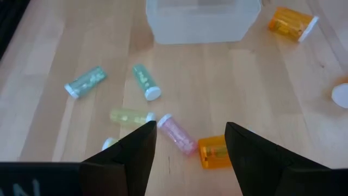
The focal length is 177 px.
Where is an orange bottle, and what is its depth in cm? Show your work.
Location: (212, 151)
Endpoints: (210, 137), (217, 168)
Size in the image = √((217 - 210)² + (168 - 137)²) = 32 px
Physical size ≈ 3.9 cm
Depth = focal length × physical size / size in the image = 177 × 3.9 / 32 = 21.6 cm
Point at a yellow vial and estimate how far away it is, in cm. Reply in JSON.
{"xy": [129, 116], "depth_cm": 25.4}
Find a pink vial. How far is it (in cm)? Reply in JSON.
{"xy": [178, 134], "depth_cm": 24.0}
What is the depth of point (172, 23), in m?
0.289
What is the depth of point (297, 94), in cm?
28.4
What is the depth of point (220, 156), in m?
0.216
